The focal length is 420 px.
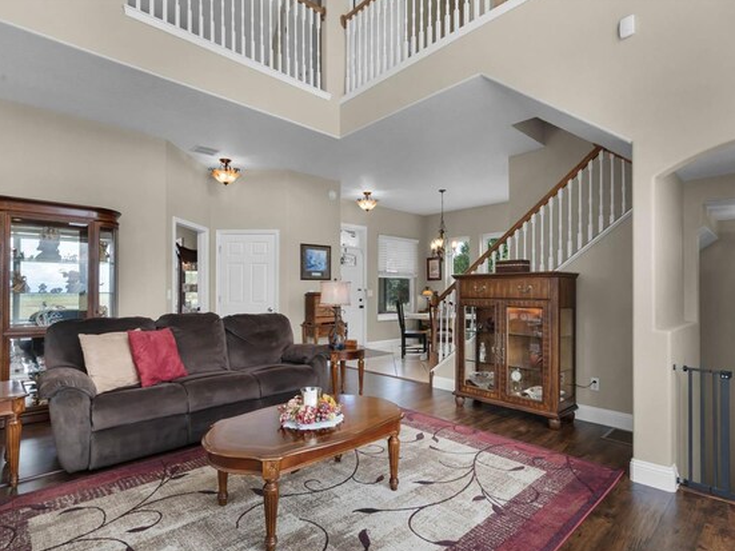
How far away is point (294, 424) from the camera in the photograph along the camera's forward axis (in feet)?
7.66

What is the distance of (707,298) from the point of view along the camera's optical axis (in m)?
4.50

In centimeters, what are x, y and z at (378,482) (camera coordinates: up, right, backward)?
(-129, 7, -263)

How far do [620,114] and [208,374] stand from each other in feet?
12.4

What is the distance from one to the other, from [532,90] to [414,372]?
4102 millimetres

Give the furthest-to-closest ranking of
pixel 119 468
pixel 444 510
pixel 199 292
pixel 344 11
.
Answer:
pixel 199 292, pixel 344 11, pixel 119 468, pixel 444 510

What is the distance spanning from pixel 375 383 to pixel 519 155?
3.54 metres

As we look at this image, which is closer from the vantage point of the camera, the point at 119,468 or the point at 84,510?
the point at 84,510

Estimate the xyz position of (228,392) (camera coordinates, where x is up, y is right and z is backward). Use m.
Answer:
(-0.95, -1.12, -3.44)

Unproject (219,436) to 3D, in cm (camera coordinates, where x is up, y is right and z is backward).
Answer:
(-85, -78, -224)

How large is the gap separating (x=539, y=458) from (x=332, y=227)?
196 inches

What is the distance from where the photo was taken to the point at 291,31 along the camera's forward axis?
525cm

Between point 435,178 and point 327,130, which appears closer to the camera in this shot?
point 327,130

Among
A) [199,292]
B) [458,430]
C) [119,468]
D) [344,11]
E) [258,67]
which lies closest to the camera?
[119,468]

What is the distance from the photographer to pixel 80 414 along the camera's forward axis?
9.07 feet

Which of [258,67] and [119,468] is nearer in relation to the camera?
[119,468]

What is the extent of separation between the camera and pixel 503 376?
13.5 ft

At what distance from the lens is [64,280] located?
4.28 meters

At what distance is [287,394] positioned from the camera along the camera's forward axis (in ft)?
12.6

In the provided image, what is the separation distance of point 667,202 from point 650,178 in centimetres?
33

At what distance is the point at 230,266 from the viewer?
6.50 meters

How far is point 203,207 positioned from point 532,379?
497 centimetres

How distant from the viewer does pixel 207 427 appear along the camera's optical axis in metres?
3.33
